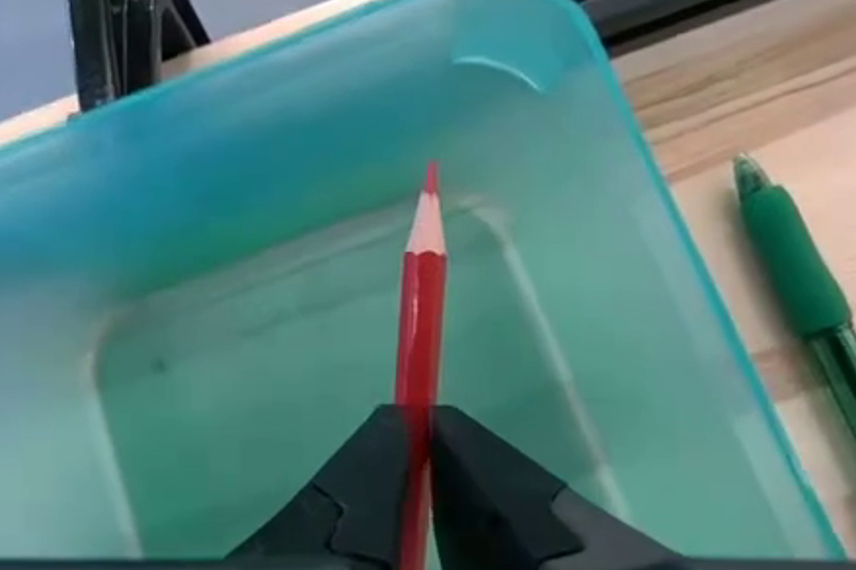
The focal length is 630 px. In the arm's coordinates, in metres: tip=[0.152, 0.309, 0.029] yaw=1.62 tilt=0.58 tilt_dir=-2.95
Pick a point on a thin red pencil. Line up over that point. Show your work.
Thin red pencil: at (420, 342)
Where the gripper would land: (427, 446)
Gap right in the picture ~ -0.001 m
Gap up in the picture ~ 0.014 m
Picture right, in the arm's axes = (cos(yaw), sin(yaw)) = (cos(1.62), sin(1.62)) = (-0.049, 0.999)
Picture up, in the arm's axes = (-sin(yaw), cos(yaw)) = (-0.999, -0.049)
Move = gap right * picture right + gap up * picture up = -0.001 * (-0.049, 0.999) + 0.014 * (-0.999, -0.049) = (-0.014, -0.002) m
New position = tip + move = (0.152, 0.309) + (-0.014, -0.002) = (0.138, 0.307) m
Length of the move = sqrt((-0.014)**2 + (-0.002)**2) = 0.014 m
Lined up to begin with (within 0.02 m)? 0.014 < 0.02, so yes
